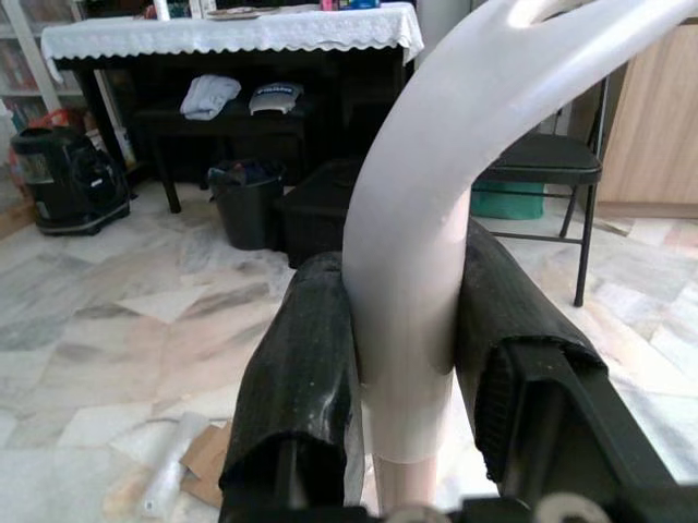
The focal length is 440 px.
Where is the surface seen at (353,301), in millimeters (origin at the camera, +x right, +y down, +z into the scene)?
(1, 8, 75)

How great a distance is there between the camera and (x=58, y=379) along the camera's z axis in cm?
106.5

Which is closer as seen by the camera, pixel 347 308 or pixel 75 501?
pixel 347 308

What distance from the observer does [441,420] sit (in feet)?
0.316

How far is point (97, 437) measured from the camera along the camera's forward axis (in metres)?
0.923

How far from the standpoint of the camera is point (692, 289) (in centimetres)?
124.2

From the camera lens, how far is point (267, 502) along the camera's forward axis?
66 mm

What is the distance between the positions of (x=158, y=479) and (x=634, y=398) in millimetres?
979

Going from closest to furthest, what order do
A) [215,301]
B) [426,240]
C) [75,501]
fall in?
[426,240], [75,501], [215,301]

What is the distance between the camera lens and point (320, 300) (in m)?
0.072

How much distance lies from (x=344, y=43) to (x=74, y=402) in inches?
48.98

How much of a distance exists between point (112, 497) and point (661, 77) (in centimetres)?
179.9

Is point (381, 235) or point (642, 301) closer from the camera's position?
point (381, 235)

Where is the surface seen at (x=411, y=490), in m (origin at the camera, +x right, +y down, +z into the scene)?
(0.016, 0.061, 0.112)

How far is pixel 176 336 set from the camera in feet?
3.867

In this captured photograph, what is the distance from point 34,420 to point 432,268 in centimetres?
120.8

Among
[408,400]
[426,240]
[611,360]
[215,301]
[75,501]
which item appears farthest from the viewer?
[215,301]

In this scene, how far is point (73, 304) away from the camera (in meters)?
1.324

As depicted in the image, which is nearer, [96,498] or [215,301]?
[96,498]

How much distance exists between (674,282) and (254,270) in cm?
126.3

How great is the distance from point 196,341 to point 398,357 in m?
1.171

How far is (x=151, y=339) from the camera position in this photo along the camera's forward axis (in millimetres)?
1172

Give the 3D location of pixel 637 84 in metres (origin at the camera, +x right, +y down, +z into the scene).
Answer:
(0.898, -0.530, 1.368)
